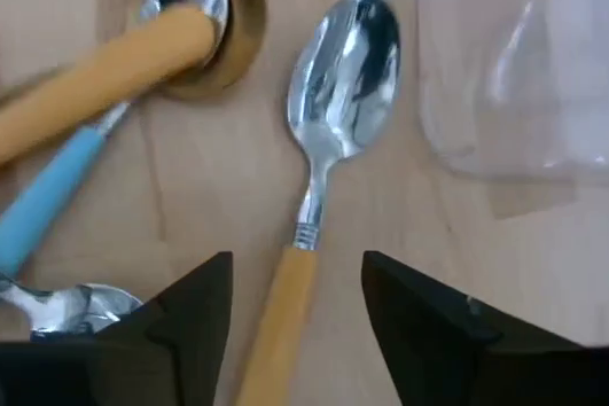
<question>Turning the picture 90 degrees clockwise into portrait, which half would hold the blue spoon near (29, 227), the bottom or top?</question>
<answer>Top.</answer>
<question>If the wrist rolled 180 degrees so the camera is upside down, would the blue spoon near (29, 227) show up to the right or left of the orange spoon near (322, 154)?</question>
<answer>Right.</answer>
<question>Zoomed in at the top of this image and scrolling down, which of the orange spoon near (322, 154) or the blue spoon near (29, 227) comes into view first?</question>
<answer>The orange spoon.</answer>
